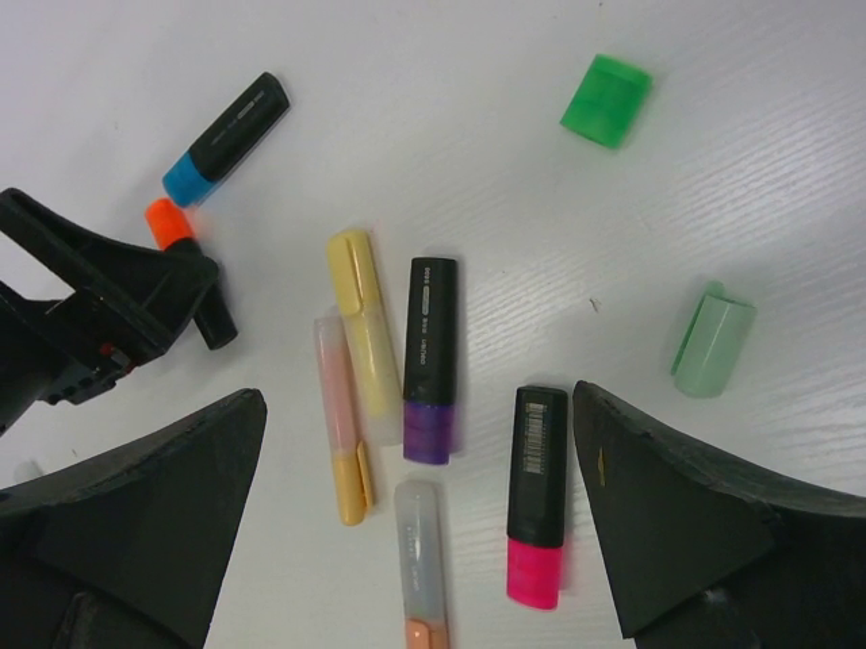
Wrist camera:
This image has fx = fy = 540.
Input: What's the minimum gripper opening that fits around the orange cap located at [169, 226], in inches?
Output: approx. 1.0 in
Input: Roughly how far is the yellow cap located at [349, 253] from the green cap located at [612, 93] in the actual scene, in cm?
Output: approx. 14.4 cm
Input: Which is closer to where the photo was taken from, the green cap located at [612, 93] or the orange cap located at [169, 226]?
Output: the green cap
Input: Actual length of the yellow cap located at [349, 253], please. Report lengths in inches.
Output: approx. 1.6 in
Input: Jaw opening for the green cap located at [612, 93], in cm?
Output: approx. 2.6 cm
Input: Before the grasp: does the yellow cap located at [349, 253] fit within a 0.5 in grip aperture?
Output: nope
